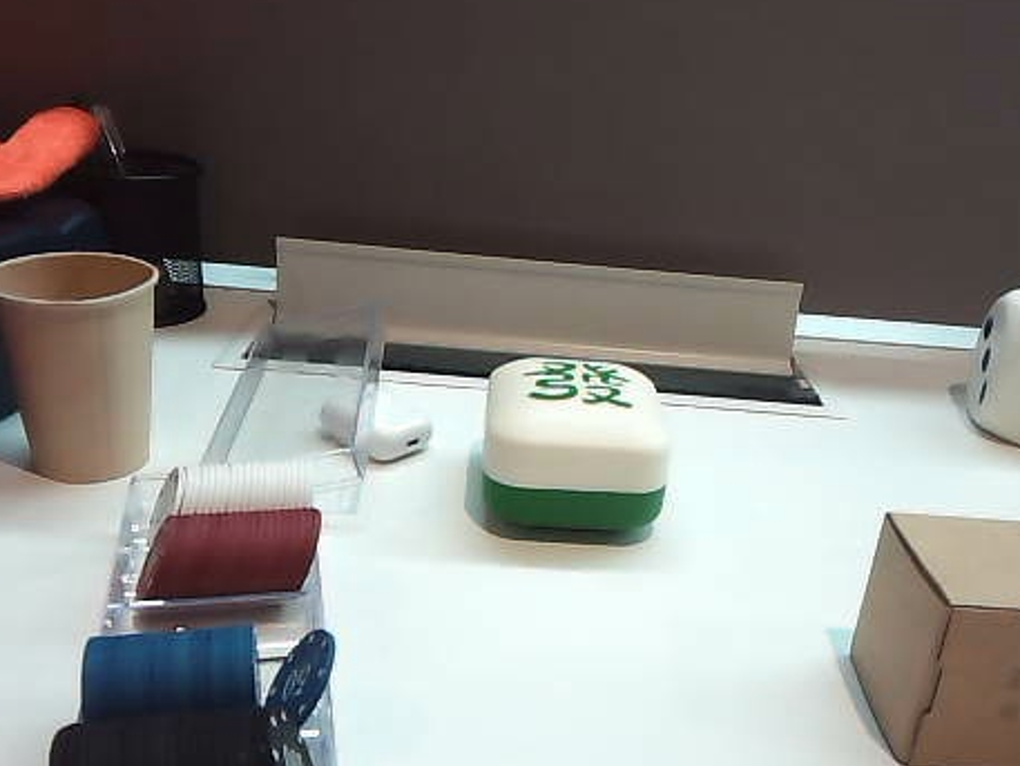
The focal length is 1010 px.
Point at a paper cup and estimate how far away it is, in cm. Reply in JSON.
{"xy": [72, 309], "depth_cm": 43.8}
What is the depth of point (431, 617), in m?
0.413
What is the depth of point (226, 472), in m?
0.429
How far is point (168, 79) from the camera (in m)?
0.682
